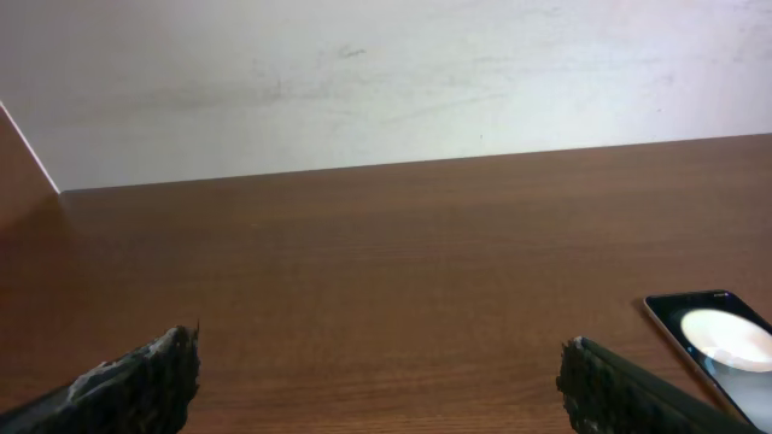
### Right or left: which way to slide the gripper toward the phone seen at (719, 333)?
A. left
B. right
B

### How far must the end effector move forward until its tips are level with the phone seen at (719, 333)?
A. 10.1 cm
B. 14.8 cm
B

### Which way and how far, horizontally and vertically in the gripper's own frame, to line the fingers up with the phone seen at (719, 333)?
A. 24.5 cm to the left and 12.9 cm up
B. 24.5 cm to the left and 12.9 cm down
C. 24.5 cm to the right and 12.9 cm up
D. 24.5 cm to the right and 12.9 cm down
D

